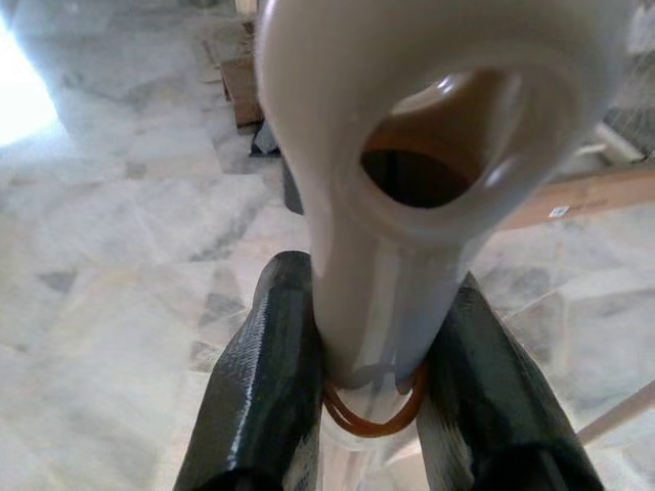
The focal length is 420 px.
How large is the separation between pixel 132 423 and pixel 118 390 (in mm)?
78

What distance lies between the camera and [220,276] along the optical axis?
3.288 ft

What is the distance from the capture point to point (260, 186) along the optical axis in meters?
1.208

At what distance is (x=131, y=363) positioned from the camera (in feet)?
2.835

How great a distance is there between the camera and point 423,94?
0.061 meters

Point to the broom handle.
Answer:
(409, 164)

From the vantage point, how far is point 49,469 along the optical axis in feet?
2.458

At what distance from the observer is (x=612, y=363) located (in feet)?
2.937

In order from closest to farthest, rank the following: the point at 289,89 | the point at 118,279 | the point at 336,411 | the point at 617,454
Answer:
1. the point at 289,89
2. the point at 336,411
3. the point at 617,454
4. the point at 118,279

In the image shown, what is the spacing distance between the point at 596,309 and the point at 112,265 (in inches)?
45.81

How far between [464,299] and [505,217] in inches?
0.77

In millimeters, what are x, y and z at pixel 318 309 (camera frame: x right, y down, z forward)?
(-2, 10, 65)

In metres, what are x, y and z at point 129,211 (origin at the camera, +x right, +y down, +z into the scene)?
(-0.552, -0.089, 1.129)

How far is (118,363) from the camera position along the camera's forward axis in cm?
86.3

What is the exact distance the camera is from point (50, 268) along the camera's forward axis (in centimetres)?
100.1

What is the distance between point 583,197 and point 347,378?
127.1cm

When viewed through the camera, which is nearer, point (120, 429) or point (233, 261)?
point (120, 429)

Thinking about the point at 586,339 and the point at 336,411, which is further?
the point at 586,339
